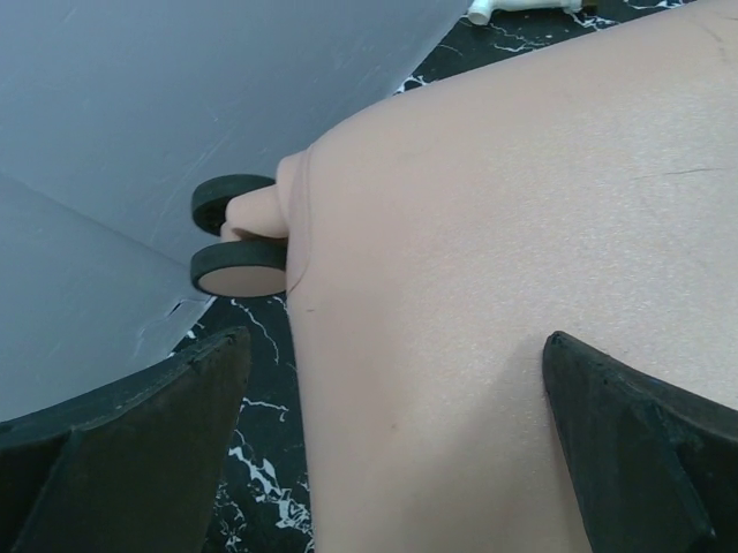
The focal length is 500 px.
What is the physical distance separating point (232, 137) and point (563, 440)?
0.310 meters

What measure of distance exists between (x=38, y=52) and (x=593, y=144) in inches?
10.03

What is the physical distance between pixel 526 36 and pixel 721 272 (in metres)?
0.373

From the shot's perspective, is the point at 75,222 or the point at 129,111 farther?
the point at 75,222

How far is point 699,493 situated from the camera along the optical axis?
0.070 metres

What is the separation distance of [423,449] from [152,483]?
0.068m

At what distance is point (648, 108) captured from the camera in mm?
141

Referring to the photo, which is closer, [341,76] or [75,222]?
[75,222]

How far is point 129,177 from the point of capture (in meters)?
0.324

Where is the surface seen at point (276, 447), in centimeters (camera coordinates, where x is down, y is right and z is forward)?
(13.6, -7.3, 40.0)

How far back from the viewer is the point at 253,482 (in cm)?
39.9

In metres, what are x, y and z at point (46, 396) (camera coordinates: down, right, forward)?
(0.091, -0.243, 0.390)

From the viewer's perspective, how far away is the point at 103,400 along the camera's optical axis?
95mm

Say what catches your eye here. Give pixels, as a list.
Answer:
- black wheels (234, 265)

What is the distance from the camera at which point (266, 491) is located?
393 mm

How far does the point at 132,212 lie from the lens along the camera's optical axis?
1.119ft

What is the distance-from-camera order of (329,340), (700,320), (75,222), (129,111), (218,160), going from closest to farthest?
(700,320)
(329,340)
(129,111)
(75,222)
(218,160)

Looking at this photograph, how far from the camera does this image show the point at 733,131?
0.133m
